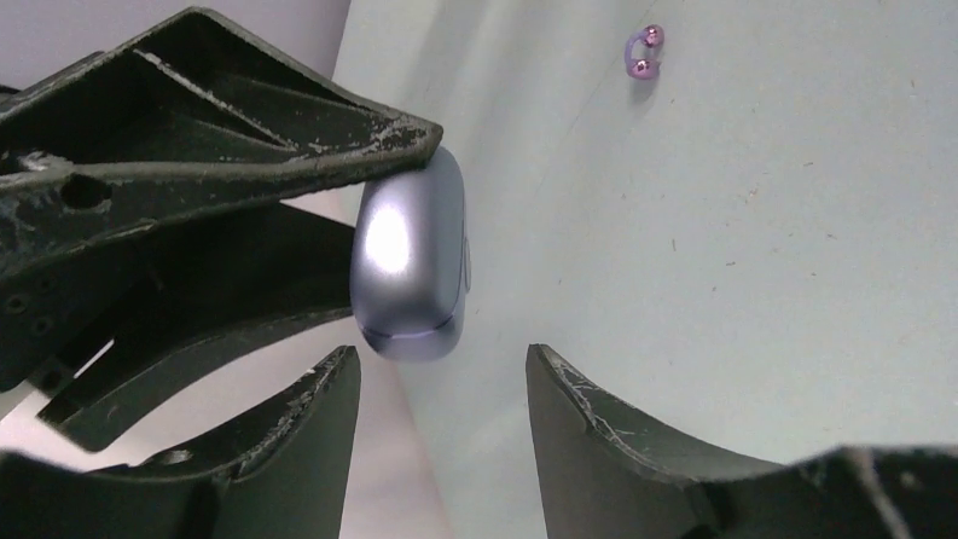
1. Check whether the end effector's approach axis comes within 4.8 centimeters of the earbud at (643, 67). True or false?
false
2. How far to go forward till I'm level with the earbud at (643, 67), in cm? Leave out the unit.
21.5
